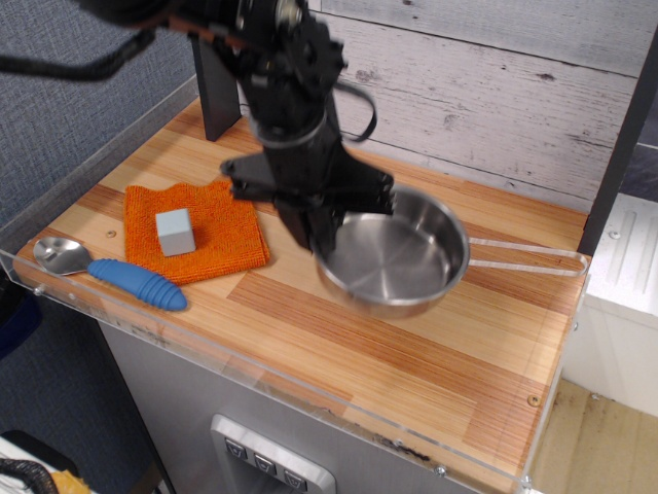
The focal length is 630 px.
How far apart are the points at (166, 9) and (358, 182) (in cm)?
17.6
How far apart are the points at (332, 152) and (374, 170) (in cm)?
2.8
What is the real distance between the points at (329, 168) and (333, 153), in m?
0.011
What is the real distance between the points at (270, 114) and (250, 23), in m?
0.079
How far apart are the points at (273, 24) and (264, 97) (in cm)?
5.7
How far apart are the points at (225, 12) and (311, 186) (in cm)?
13.6
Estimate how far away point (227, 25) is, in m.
0.230
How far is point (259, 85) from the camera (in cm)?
29.5
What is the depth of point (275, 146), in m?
0.315
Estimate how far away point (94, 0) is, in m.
0.189
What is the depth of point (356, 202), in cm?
36.4
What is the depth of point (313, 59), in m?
0.303
